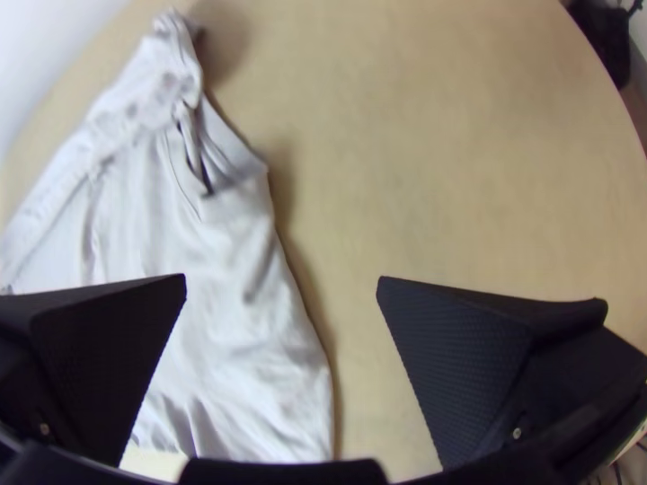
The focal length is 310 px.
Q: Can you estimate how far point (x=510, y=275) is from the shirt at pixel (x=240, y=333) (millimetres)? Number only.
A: 206
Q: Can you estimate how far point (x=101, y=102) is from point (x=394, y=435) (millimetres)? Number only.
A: 424
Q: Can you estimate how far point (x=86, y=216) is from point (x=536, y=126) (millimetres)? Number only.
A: 438
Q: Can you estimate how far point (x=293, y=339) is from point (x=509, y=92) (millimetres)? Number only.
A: 241
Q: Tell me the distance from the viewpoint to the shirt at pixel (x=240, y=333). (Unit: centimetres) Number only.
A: 23.3
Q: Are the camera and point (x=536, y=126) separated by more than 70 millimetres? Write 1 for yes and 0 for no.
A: 1
